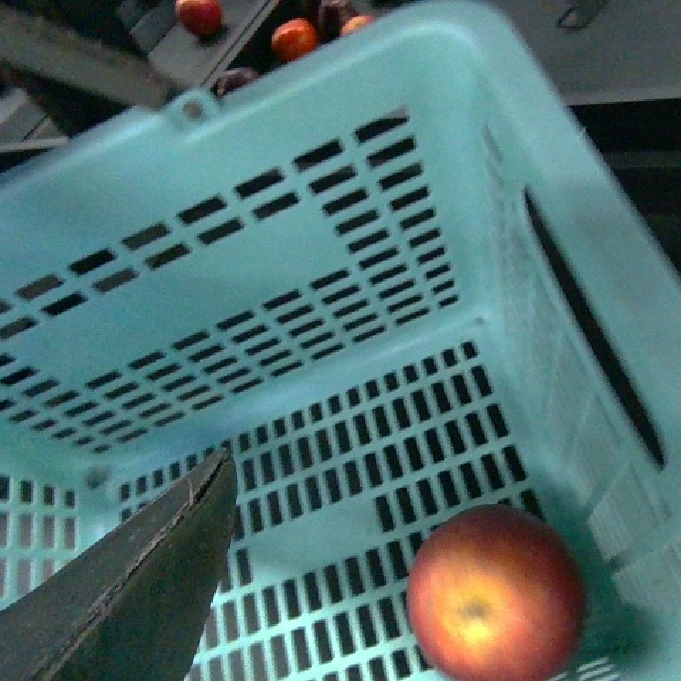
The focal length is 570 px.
Measured along the approach axis, the fingertips are short of the basket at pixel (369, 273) by 0.220m.
The remaining forward travel before the fingers are even with the apple at pixel (495, 582) is 0.074m.
To line the gripper up with the apple at pixel (495, 582), it should move 0.022m right and 0.126m down.
Lining my fingers up with the basket takes a sideways move of 0.038m left.
